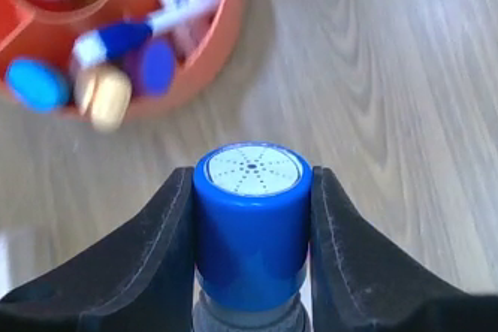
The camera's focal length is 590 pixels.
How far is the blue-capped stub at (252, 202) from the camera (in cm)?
13.0
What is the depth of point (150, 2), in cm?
29.9
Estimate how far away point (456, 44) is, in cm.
37.5
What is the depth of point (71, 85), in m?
0.29
